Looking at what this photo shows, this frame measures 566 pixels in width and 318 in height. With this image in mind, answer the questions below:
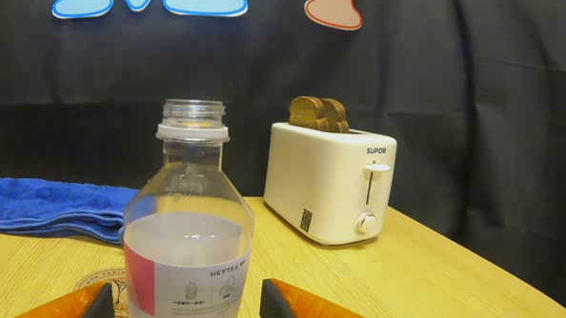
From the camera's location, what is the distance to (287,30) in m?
0.52

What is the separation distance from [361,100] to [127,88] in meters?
0.44

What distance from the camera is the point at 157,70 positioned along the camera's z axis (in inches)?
17.50

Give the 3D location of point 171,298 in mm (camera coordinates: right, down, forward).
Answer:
(-36, 58, 95)

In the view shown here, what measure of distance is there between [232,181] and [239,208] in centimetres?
41.8

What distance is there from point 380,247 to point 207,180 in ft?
1.11

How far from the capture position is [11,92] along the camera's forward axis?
1.188 feet

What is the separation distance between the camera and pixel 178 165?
10.7 cm

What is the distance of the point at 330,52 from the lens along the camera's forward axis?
559 mm

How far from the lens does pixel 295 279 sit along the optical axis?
28.7 cm

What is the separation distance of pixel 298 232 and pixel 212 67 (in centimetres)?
32.2

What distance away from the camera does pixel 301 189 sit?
0.40m

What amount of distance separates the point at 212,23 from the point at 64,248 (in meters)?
0.45

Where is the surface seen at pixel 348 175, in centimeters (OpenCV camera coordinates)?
(7.7, 2.1, 35.1)

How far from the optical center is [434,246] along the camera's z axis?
385 millimetres

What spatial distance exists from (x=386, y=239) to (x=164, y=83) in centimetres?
43.2

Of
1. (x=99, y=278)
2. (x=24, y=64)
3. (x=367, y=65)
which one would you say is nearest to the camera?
(x=99, y=278)

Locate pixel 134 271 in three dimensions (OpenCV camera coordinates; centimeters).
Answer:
(-5.1, 4.8, 9.6)

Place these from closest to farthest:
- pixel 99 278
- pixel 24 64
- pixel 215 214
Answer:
pixel 215 214 → pixel 99 278 → pixel 24 64

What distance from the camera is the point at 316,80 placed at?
55.4 cm

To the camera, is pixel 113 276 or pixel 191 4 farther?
pixel 191 4

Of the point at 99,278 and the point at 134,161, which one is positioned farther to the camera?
the point at 134,161

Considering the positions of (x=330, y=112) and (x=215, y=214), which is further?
(x=330, y=112)
